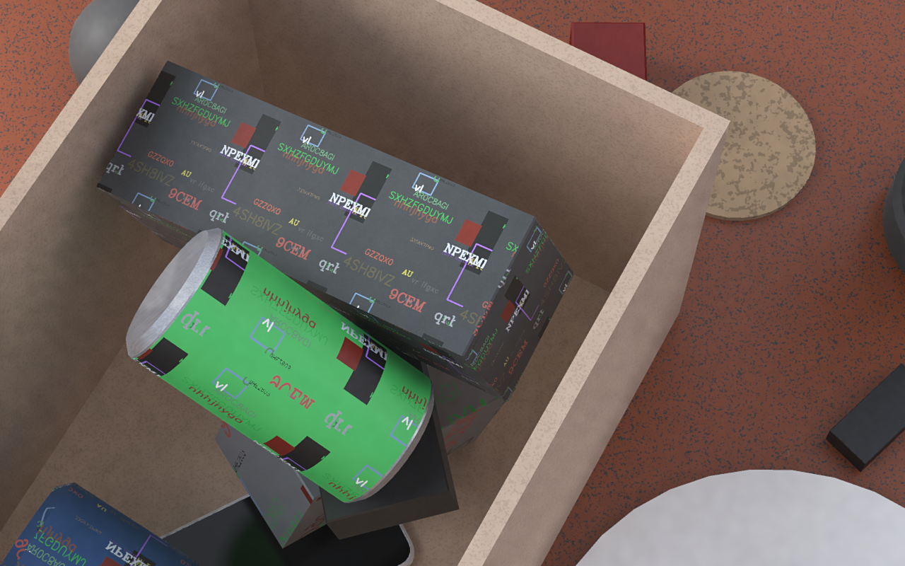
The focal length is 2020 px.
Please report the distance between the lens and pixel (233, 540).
about 1.029 metres
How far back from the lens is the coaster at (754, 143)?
about 1.126 metres
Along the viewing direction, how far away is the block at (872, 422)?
about 1.051 metres
